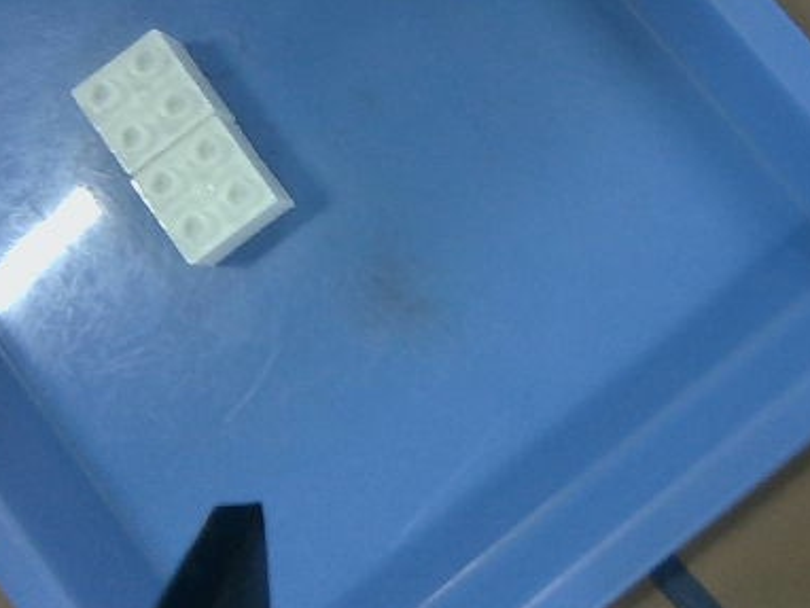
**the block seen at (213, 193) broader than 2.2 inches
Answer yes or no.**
No

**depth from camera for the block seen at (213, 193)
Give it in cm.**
28.6 centimeters

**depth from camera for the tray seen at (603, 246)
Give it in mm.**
294 millimeters

